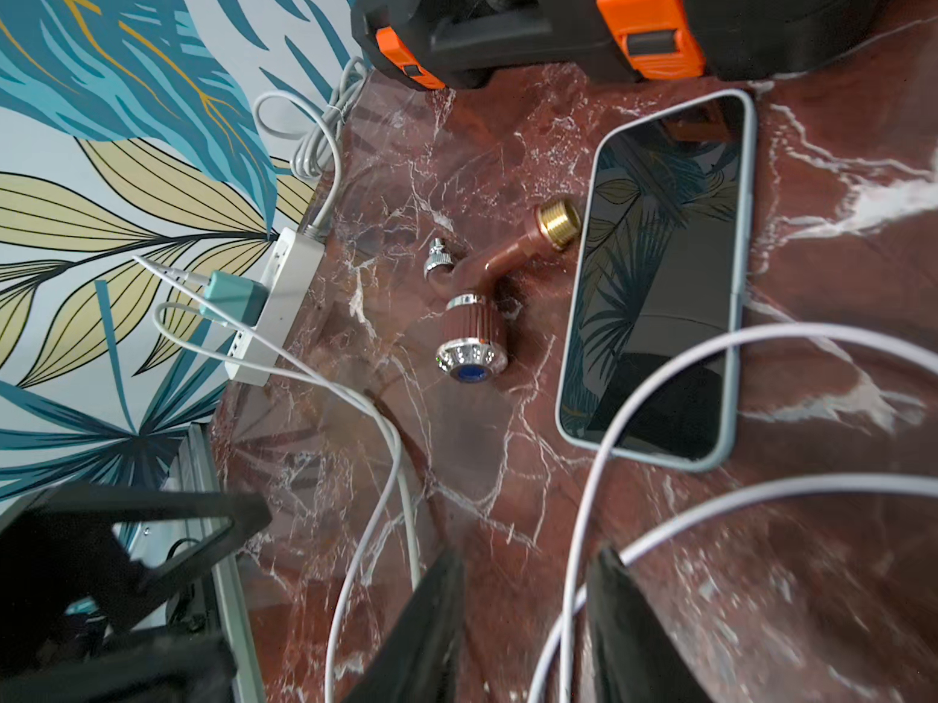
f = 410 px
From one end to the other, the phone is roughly 152 mm.
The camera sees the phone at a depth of 176 mm.
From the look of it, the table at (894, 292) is 132 mm from the camera.
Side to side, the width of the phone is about 77 mm.
